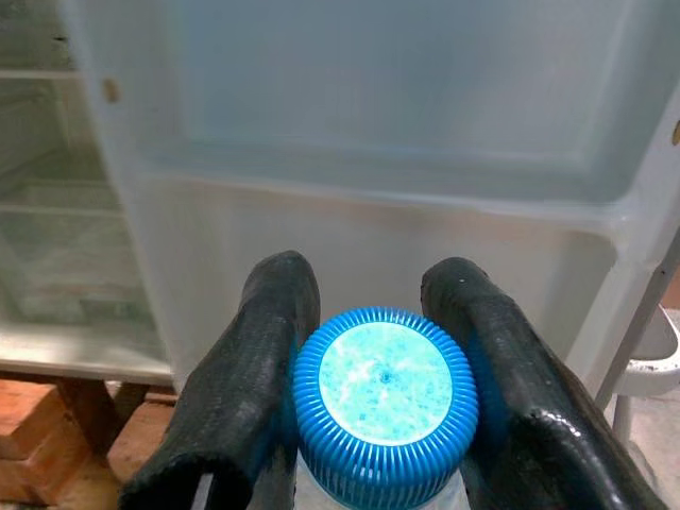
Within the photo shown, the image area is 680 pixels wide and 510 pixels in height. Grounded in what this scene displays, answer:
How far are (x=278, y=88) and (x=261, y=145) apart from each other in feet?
0.15

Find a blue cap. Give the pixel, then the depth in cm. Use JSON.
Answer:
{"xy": [385, 406], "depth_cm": 6.6}

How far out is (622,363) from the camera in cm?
29.4

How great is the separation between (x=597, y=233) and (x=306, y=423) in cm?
25.4

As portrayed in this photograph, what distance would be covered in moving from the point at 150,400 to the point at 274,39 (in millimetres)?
587

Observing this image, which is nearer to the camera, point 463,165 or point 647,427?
point 463,165

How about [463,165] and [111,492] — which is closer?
[463,165]

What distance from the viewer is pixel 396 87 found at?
288 mm

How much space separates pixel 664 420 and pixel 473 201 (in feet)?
3.02

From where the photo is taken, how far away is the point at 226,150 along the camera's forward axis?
33.2cm

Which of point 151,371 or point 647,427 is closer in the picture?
point 151,371

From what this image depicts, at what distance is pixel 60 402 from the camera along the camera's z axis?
0.70 metres

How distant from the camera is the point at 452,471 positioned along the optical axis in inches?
2.50

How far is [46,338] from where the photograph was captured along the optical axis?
70.1 cm

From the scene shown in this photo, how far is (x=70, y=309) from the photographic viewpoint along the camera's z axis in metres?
0.72

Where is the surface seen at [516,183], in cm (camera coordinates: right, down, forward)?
(11.9, -4.5, 28.5)

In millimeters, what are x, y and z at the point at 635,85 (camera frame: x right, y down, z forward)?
(167, -93, 238)

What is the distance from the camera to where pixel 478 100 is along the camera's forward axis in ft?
0.91
